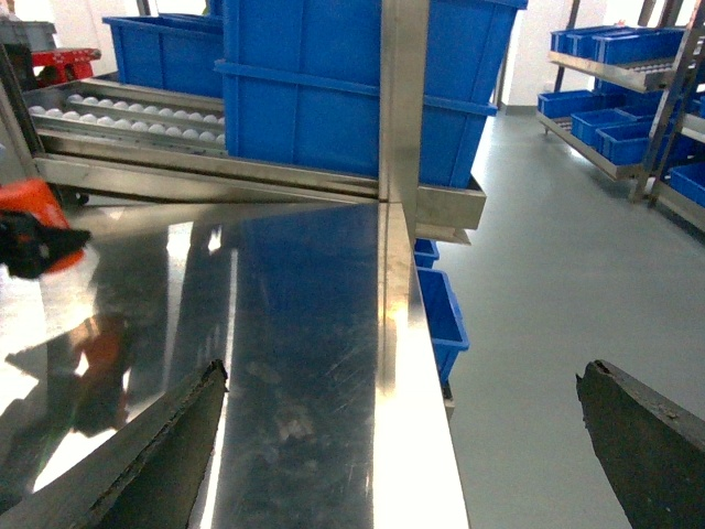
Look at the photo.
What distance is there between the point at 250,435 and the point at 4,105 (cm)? approx. 68.1 centimetres
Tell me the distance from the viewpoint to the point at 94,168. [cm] approx. 72.4 centimetres
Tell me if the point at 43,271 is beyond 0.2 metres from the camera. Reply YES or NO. YES
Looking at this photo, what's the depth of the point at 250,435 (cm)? approx. 33.0 centimetres
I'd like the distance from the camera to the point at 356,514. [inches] approx. 10.9 inches
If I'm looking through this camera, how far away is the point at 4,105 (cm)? approx. 66.5 centimetres
